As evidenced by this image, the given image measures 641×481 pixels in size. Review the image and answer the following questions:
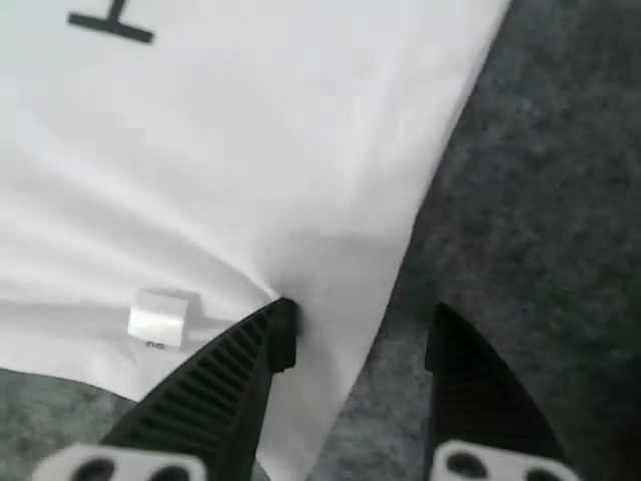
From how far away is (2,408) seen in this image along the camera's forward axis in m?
0.13

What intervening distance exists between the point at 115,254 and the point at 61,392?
0.163 ft

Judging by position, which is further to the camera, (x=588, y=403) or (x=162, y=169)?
(x=588, y=403)

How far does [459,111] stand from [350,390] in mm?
83

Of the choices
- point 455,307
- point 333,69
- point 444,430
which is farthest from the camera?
point 455,307

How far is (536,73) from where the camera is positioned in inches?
4.12

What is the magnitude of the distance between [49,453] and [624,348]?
175 mm

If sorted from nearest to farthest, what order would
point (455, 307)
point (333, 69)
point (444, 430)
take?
point (444, 430)
point (333, 69)
point (455, 307)

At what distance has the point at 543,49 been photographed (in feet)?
0.34

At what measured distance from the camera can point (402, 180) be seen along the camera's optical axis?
0.368 ft

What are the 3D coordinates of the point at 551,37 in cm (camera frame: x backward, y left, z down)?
(-10.2, -5.0, -4.6)

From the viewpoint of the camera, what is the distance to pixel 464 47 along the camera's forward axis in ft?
0.34

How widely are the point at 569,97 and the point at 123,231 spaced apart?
0.11 meters

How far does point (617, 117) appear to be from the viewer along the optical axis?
10.8 cm

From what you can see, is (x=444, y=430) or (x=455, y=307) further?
(x=455, y=307)

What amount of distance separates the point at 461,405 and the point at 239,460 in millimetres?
44

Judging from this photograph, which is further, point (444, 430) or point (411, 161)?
point (411, 161)

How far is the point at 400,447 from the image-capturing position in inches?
5.54

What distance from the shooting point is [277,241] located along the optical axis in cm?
11.7

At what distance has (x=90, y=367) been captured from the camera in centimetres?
12.7

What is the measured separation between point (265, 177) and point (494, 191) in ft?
0.19

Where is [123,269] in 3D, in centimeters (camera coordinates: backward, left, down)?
(-11.8, 5.4, 0.7)

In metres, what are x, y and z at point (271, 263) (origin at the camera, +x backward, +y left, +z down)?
(-0.119, 0.015, 0.006)
